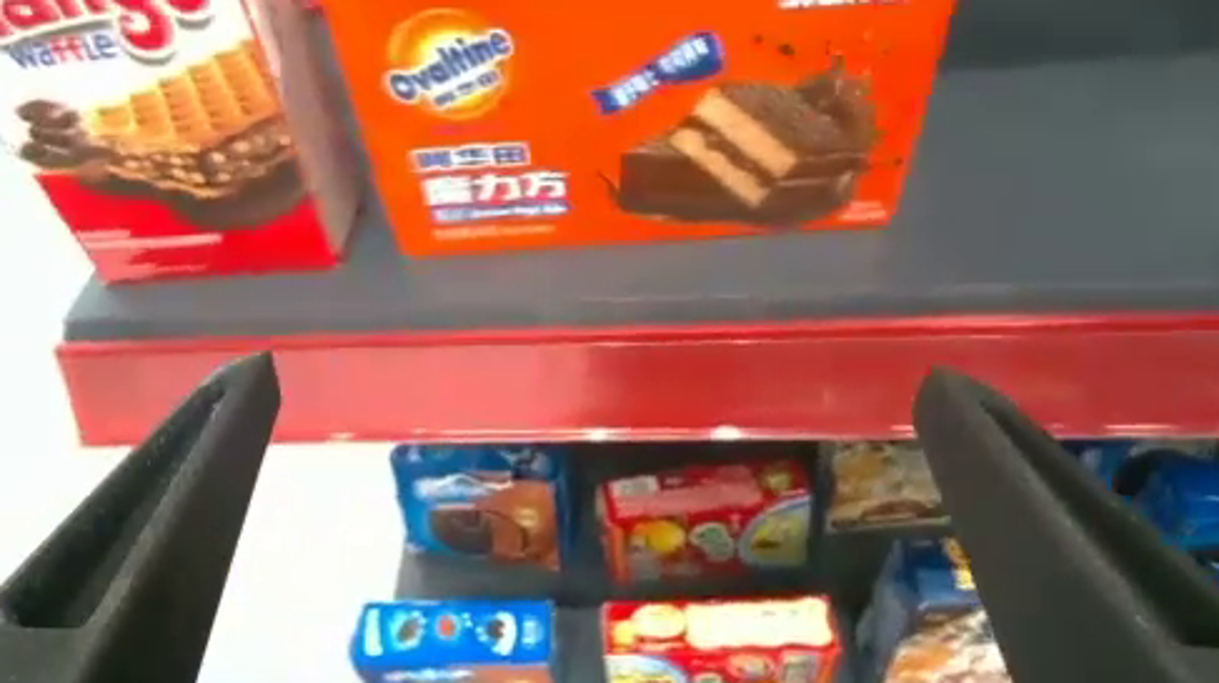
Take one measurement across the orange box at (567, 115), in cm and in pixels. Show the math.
Actual span ~ 16.4 cm
Edge pixels: (359, 115), (922, 115)
Span in the image = 922 - 359 = 563 px
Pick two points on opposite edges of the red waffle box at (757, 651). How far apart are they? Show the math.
Actual span ~ 14.6 cm
Edge pixels: (606, 651), (839, 651)
Span in the image = 839 - 606 = 233 px
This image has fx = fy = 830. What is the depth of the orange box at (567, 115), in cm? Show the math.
Depth = focal length * actual span / span in the image = 830 * 16.4 / 563 = 24.2 cm
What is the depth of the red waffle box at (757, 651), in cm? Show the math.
Depth = focal length * actual span / span in the image = 830 * 14.6 / 233 = 52.0 cm
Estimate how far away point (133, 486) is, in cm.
9.5
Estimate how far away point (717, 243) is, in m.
0.27
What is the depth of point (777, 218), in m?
0.27
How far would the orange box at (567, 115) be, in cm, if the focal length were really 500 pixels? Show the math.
Depth = focal length * actual span / span in the image = 500 * 16.4 / 563 = 14.6 cm
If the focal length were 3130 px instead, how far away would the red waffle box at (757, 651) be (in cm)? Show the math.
Depth = focal length * actual span / span in the image = 3130 * 14.6 / 233 = 196.1 cm
